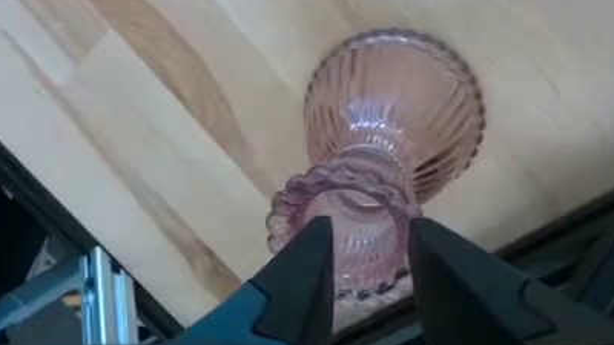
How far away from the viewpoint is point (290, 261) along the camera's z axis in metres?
0.082

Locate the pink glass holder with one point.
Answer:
(376, 161)

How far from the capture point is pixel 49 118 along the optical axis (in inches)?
9.27

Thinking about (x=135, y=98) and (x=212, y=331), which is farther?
(x=135, y=98)

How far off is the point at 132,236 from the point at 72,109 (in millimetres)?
68

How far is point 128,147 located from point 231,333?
18.6 cm

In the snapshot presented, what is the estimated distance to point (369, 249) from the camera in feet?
0.379

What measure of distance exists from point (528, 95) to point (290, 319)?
0.141 m

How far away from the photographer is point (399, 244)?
11.3 cm

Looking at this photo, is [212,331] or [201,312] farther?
[201,312]

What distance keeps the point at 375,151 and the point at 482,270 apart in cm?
6.5

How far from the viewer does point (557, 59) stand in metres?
0.162

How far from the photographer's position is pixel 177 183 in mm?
231

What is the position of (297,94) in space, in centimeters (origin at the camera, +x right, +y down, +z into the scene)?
(-0.4, -3.1, 19.5)

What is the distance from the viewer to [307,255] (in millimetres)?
84

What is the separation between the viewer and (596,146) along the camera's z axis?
0.560 ft

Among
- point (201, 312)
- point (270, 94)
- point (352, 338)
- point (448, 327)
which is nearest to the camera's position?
point (448, 327)

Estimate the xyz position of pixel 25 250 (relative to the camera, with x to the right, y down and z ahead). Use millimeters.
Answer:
(-149, 41, 274)
